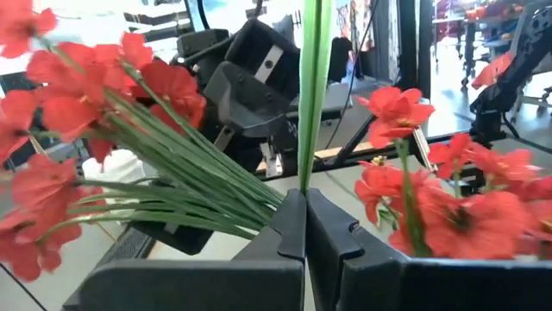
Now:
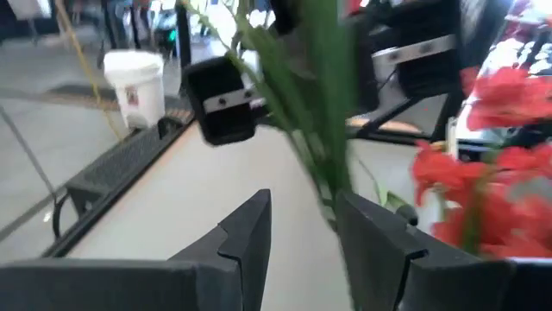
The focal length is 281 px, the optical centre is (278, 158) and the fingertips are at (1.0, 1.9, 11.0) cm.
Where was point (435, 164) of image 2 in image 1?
[375, 180]
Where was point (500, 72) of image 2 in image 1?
[382, 92]
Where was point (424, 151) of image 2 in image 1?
[366, 169]
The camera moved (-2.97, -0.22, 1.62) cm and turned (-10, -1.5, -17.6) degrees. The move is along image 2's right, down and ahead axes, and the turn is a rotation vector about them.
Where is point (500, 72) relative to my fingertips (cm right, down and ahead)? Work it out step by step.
Same point in image 1: (382, 92)
Lens distortion: small
With the camera's turn undone = (382, 92) rotated by (10, 1.5, 17.6) degrees = (419, 76)
Disparity in x = 419 - 500 = -81 px
Pixels from centre = 419 - 278 = 141 px
Depth = (focal length × move right - pixels from centre × move ahead) / disparity = (281 × (-2.97) - 141 × 1.62) / (-81) = (-834.57 - 228.42) / (-81) = -1062.99 / (-81) = 13.1 cm
Right of the camera ≈ 10.5 cm
Down from the camera ≈ -4.0 cm
From the fingertips = (right, down, depth) - fingertips = (10.5, -4.0, 13.1) - (1.0, 1.9, 11.0) = (9.5, -5.9, 2.1) cm
Between the fingers? no
